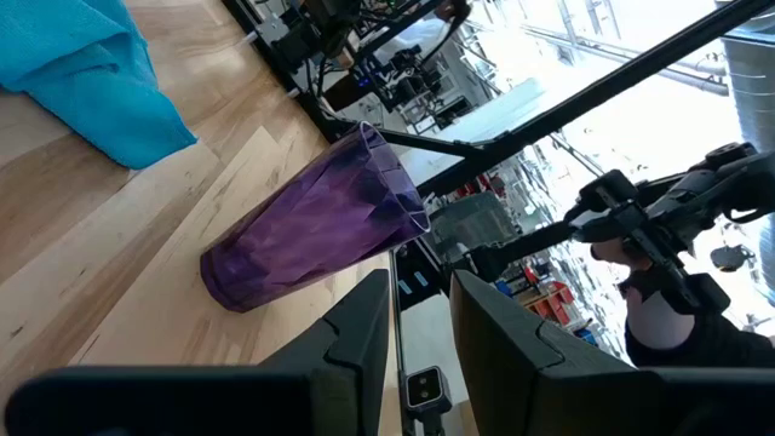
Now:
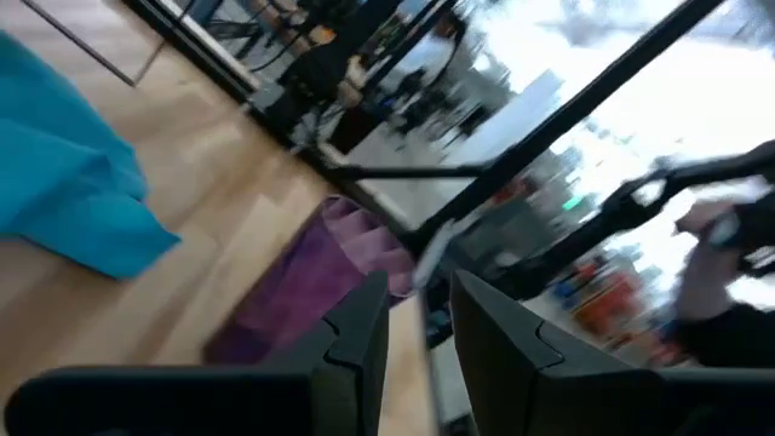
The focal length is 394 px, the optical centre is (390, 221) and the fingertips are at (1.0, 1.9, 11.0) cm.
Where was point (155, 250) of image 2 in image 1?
[170, 146]
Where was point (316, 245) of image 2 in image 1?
[337, 174]
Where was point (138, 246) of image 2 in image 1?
[153, 138]
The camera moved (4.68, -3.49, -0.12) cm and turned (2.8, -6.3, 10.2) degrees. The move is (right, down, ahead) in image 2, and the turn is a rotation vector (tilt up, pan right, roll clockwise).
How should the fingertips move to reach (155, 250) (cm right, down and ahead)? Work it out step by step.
In image 1: (170, 146)
Lens distortion: small
With the camera's turn undone = (170, 146) rotated by (-2.8, 6.3, -10.2) degrees = (217, 203)
Shift in x = 217 - 155 = 62 px
Pixels from centre = 217 - 390 = -173 px
Depth = (focal length × move right - pixels from centre × move ahead) / shift = (394 × 4.68 - (-173) × (-0.12)) / 62 = (1843.92 - 20.76) / 62 = 1823.16 / 62 = 29.4 cm
Right of the camera ≈ -17.7 cm
Down from the camera ≈ 2.2 cm
From the fingertips = (right, down, depth) - fingertips = (-17.7, 2.2, 29.4) - (1.0, 1.9, 11.0) = (-18.7, 0.3, 18.4) cm
Is that point where the fingertips would close? no
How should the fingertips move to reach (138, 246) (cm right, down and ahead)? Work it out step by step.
In image 1: (153, 138)
Lens distortion: small
With the camera's turn undone = (153, 138) rotated by (-2.8, 6.3, -10.2) degrees = (201, 199)
Shift in x = 201 - 138 = 63 px
Pixels from centre = 201 - 390 = -189 px
Depth = (focal length × move right - pixels from centre × move ahead) / shift = (394 × 4.68 - (-189) × (-0.12)) / 63 = (1843.92 - 22.68) / 63 = 1821.24 / 63 = 28.9 cm
Right of the camera ≈ -18.7 cm
Down from the camera ≈ 1.9 cm
From the fingertips = (right, down, depth) - fingertips = (-18.7, 1.9, 28.9) - (1.0, 1.9, 11.0) = (-19.7, 0.0, 17.9) cm
Is that point where the fingertips would close? no
